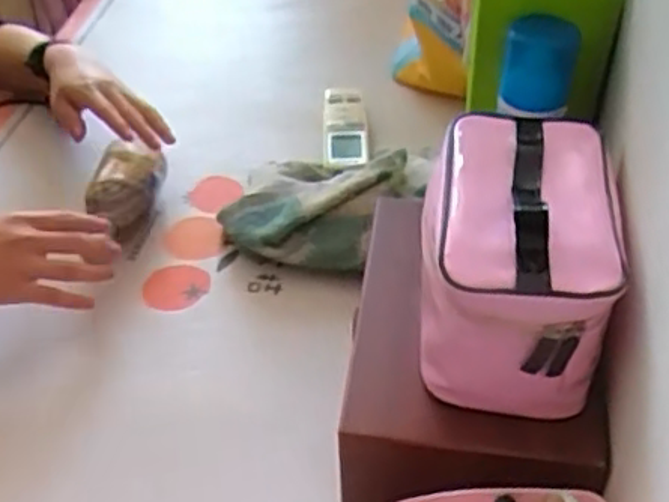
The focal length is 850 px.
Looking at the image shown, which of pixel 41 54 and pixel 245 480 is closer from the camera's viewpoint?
pixel 245 480

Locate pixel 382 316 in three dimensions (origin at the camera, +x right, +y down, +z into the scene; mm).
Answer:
(38, 52, 675)

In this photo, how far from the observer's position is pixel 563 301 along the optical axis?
0.505 metres

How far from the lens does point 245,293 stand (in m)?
0.813

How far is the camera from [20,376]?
74.9 centimetres

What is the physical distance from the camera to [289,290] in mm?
813

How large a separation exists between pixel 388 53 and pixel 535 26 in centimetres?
41.6

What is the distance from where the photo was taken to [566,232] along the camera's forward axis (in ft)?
1.758

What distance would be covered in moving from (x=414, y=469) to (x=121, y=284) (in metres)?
0.353

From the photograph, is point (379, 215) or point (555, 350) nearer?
point (555, 350)

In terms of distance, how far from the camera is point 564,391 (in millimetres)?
556

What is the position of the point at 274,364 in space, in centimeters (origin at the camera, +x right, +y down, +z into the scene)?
(-5.4, 10.2, 75.6)

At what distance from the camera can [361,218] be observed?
32.17 inches

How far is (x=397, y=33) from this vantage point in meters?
1.096

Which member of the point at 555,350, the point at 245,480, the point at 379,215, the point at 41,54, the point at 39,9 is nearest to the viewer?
the point at 555,350

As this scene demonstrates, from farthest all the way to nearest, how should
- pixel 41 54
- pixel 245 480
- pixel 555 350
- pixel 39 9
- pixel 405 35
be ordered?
pixel 39 9
pixel 405 35
pixel 41 54
pixel 245 480
pixel 555 350

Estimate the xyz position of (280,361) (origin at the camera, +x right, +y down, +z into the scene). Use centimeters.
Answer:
(-4.9, 9.9, 75.7)

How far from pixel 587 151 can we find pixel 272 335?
0.329 m

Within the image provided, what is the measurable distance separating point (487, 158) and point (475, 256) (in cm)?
11.1

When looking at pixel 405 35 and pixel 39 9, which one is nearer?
pixel 405 35

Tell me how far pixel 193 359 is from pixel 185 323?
4.0 centimetres

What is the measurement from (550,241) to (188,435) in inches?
14.15

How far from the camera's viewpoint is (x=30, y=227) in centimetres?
74.0
